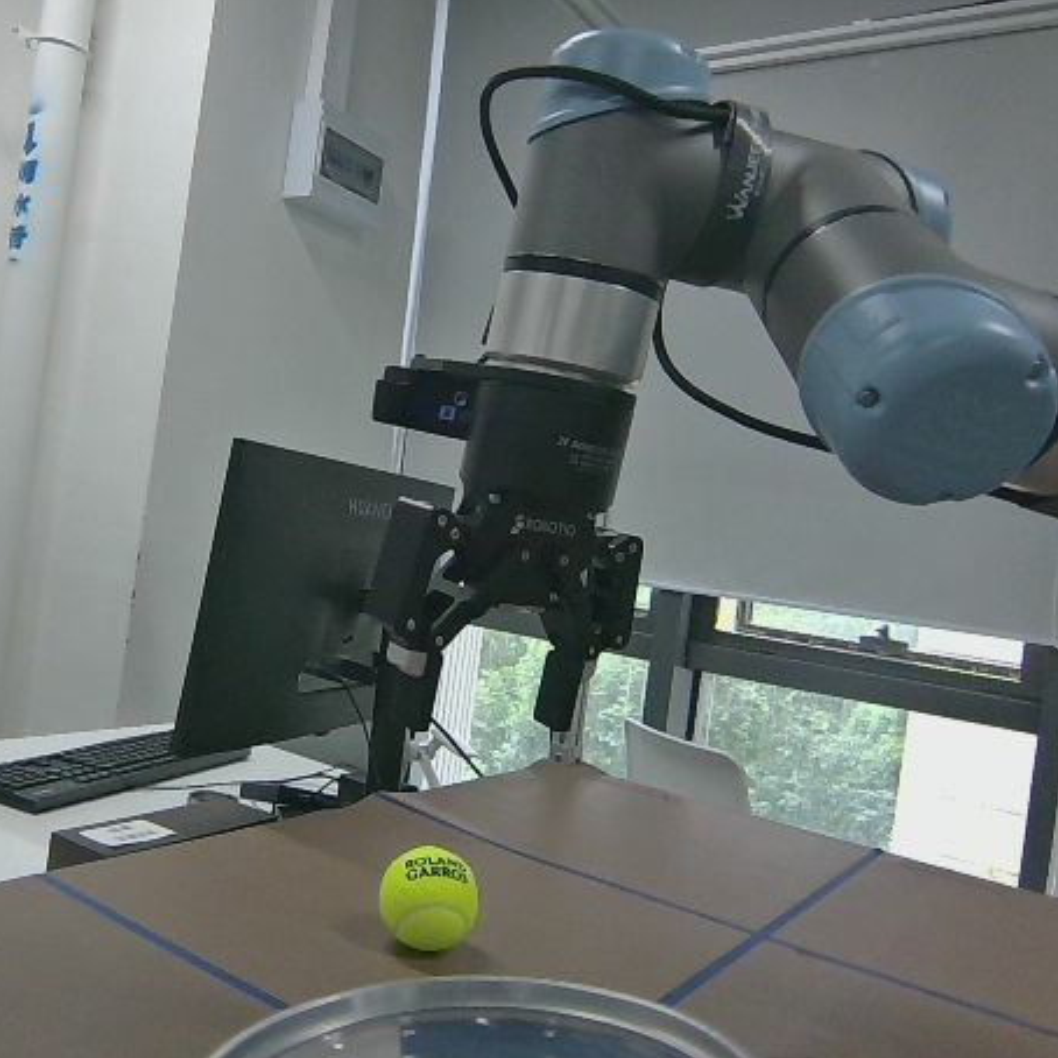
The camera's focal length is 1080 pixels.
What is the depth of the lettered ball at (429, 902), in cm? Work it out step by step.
Physical size ≈ 6.6 cm
Endpoints: (429, 847), (429, 949)
Size in the image = 949 - 847 = 102 px
Depth = focal length * physical size / size in the image = 1080 * 6.6 / 102 = 69.9 cm
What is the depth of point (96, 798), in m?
1.338
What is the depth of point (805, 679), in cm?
265.6
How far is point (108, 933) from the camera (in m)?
0.700
